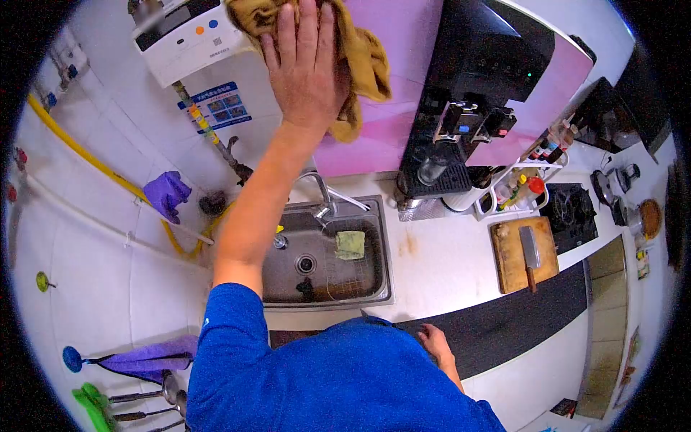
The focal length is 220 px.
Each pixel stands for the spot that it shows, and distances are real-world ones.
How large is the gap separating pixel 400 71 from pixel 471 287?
0.85m

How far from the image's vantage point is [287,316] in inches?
32.25

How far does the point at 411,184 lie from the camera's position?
1.582 ft

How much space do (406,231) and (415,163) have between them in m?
0.46

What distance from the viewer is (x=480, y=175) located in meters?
0.65

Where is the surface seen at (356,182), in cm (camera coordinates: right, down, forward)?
(5.0, -14.0, 92.3)

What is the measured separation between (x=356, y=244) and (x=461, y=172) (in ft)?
1.89

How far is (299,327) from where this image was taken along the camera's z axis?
30.22 inches

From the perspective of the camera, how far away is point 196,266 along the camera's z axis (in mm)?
688

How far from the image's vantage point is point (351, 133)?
1.084ft

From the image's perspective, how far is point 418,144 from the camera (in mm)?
438

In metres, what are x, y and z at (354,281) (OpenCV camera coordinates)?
(0.041, 0.281, 0.915)

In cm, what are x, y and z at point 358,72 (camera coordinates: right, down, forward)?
(1.4, -14.4, 18.8)

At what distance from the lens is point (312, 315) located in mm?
826

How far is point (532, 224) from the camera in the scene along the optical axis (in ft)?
2.77
